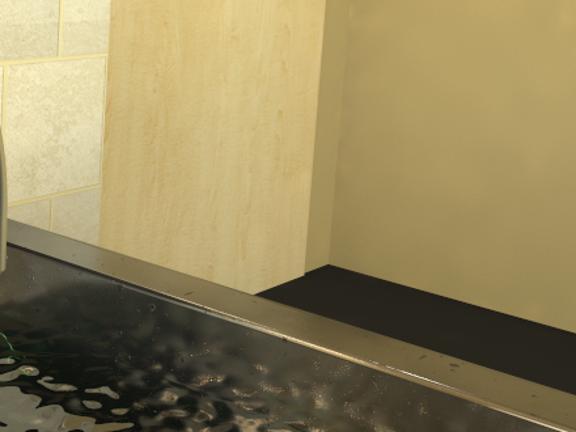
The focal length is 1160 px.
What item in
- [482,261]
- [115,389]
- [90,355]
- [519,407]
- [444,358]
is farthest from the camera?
[482,261]

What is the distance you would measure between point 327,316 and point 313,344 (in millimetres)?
2347

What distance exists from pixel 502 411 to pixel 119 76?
2.04 m

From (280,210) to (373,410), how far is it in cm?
257

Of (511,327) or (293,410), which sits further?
(511,327)

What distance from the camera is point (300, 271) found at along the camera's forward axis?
13.7 feet

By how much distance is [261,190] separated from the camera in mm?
3853

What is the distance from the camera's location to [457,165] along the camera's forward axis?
13.0ft

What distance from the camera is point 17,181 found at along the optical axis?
248 cm

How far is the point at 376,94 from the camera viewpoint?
4.10m

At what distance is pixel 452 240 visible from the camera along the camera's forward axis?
4035 mm

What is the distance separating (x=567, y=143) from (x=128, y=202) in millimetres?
1423

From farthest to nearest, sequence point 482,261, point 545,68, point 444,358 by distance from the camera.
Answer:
point 482,261
point 545,68
point 444,358

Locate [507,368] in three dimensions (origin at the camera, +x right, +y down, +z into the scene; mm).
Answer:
(638, 439, 3501)

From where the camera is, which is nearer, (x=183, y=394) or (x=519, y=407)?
(x=519, y=407)

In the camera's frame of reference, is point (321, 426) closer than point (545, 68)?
Yes

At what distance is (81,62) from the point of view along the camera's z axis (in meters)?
2.56

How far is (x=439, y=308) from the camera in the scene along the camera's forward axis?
13.0 feet

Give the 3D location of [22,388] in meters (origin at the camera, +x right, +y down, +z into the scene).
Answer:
(-0.35, 0.22, 1.53)

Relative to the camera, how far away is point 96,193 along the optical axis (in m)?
2.69

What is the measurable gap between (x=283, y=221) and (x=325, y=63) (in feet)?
1.87

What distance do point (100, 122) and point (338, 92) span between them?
5.37ft

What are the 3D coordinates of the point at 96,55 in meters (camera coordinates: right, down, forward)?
(-0.43, -0.36, 2.59)
